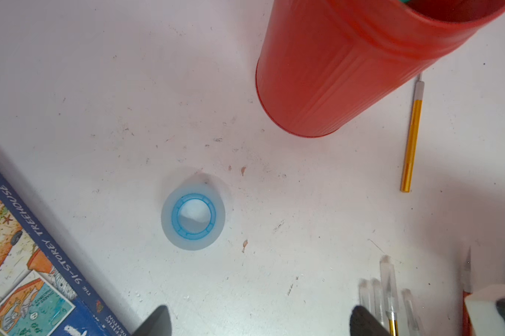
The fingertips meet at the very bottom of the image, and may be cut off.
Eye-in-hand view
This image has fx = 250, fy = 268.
The z-distance from the camera to the tape roll @ (192, 216) is 21.5 cm.
The tape roll @ (192, 216) lies to the gripper's left.
